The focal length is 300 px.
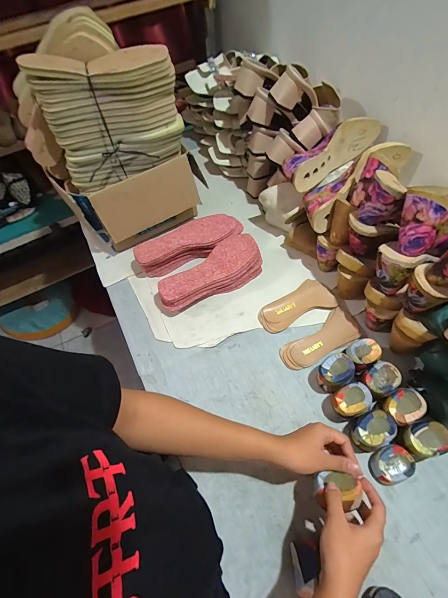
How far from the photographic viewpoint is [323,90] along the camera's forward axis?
26.75 inches

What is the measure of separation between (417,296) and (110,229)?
608 mm

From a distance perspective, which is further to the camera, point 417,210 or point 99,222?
point 99,222

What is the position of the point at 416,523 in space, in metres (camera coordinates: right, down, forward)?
(0.294, 0.342, 0.452)

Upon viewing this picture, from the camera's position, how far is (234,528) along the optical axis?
455 mm

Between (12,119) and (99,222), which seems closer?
(99,222)

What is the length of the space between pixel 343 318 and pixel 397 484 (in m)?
0.294

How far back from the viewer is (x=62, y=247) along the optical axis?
1.484 metres

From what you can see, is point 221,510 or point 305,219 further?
point 305,219

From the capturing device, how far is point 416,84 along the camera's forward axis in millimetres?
546

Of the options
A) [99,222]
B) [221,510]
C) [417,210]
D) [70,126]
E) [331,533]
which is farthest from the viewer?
[99,222]

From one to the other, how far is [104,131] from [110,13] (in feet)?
1.405

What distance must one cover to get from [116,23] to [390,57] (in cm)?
70.0

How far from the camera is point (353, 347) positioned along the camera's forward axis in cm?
54.2

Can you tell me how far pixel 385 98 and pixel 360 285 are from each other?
38.4 cm

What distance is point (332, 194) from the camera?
0.590 m

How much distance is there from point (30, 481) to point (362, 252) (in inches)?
22.89

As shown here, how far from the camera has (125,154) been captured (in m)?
0.595

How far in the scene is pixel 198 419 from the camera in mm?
384

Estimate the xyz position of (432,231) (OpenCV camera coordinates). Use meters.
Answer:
(0.308, -0.100, 0.439)

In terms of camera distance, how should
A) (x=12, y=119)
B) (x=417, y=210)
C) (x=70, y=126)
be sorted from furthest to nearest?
(x=12, y=119) > (x=70, y=126) > (x=417, y=210)

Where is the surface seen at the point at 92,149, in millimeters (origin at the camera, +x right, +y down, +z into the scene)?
(-253, -287, 568)

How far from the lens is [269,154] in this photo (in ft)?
2.149
